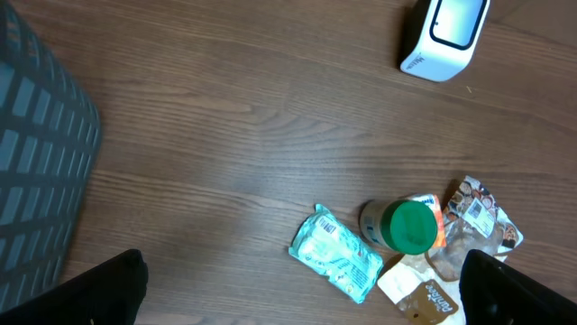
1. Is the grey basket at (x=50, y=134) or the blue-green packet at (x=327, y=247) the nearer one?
The grey basket
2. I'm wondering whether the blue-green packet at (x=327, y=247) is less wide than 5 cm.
Nope
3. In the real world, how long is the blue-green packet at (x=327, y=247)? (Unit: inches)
About 4.8 in
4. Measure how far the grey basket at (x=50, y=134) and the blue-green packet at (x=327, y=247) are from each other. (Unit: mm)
About 323 mm
